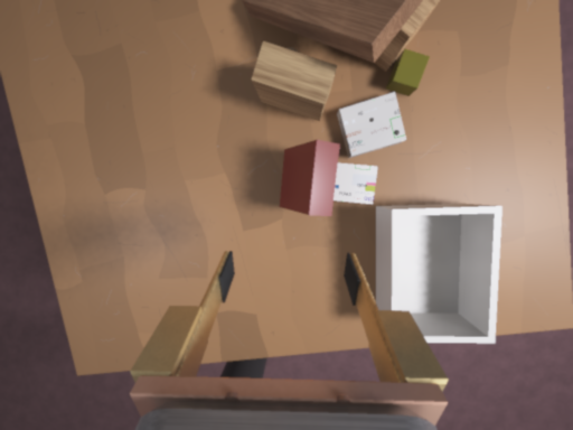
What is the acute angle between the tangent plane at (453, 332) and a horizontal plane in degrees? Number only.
88
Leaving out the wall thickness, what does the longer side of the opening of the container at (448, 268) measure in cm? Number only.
13.3
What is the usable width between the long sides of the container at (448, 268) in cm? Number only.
9.3
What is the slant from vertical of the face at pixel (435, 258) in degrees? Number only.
90
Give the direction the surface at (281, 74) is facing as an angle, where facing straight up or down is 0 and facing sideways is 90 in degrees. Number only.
0
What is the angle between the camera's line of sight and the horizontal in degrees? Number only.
83
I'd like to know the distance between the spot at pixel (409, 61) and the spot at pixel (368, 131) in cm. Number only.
8.3
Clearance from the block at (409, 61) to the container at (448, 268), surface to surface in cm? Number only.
13.1
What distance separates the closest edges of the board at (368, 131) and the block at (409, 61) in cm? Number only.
0.8
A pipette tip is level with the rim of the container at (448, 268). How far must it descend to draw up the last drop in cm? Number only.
4.9
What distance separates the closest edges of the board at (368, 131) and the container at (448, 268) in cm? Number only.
6.8
